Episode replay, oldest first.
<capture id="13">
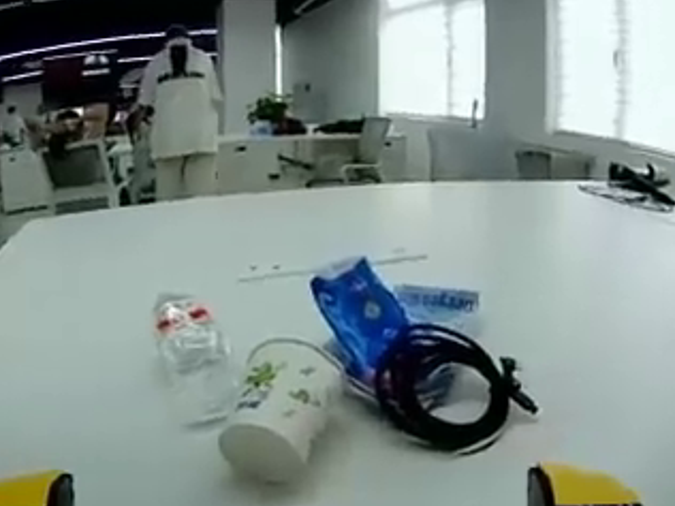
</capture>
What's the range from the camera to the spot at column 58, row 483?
83 millimetres

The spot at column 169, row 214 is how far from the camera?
953 millimetres

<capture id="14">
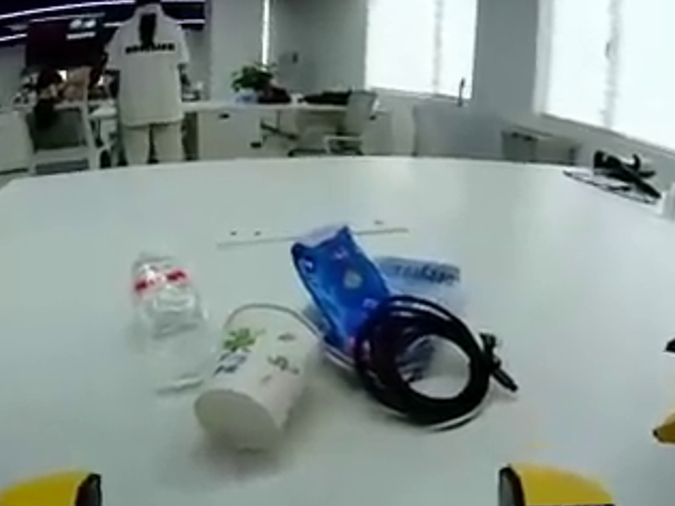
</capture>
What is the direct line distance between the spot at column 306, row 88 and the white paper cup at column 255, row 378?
6272 millimetres

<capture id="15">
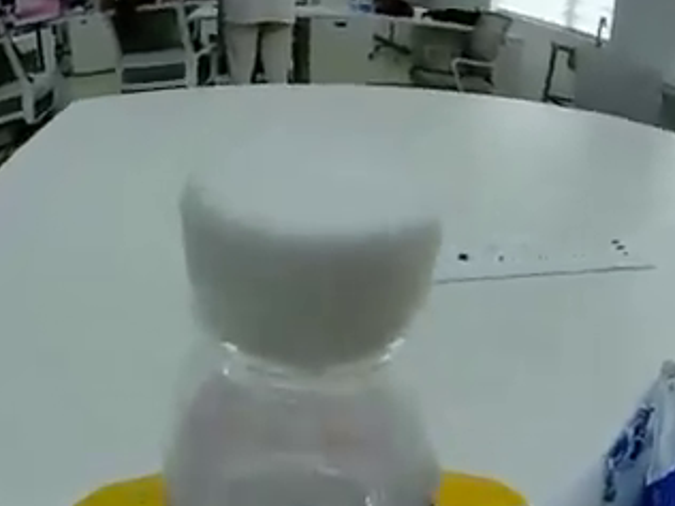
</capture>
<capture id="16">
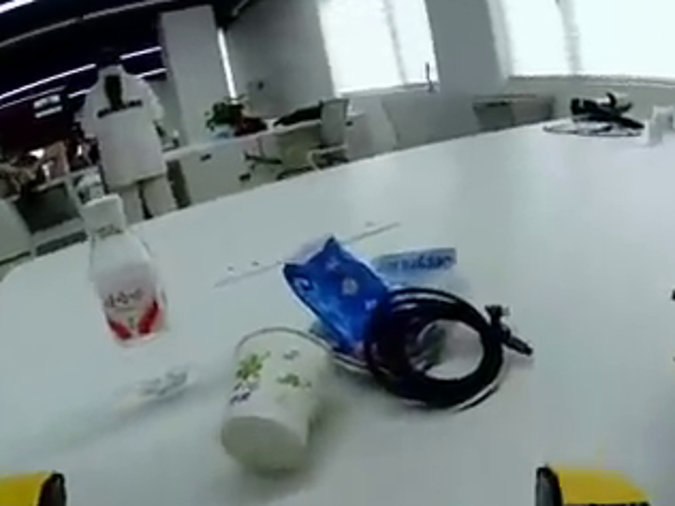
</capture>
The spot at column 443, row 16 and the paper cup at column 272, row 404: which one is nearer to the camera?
the paper cup at column 272, row 404

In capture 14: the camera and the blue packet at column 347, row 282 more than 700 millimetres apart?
no

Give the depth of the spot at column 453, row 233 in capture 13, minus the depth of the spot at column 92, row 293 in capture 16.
181 millimetres

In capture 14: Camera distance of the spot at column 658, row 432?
184 millimetres

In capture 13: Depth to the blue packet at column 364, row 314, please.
391 millimetres

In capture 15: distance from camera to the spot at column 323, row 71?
2868 millimetres

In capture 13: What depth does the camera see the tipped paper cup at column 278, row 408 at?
253 millimetres

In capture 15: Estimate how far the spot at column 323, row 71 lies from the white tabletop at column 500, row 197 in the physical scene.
2679 millimetres

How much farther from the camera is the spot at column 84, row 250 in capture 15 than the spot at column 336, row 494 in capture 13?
82 millimetres

